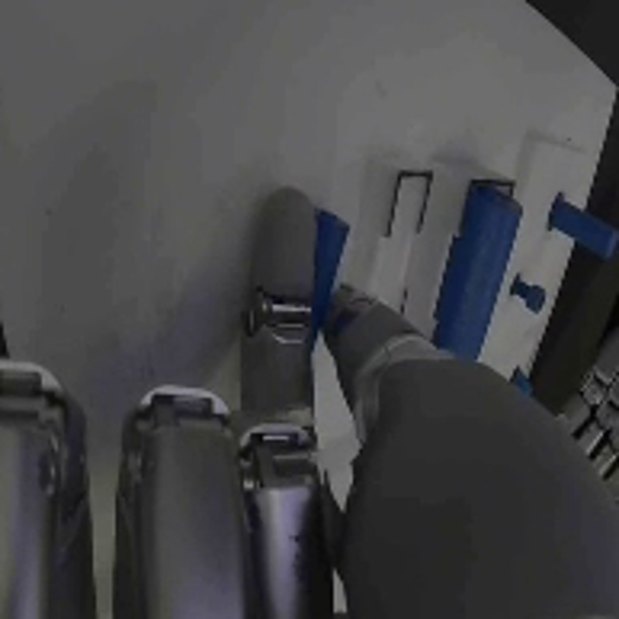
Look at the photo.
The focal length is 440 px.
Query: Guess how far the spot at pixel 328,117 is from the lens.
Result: 12.9 centimeters
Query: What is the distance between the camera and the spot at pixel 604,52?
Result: 24.8 centimeters
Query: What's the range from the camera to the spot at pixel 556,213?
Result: 24.4 centimeters
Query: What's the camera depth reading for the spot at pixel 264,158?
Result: 12.1 centimeters
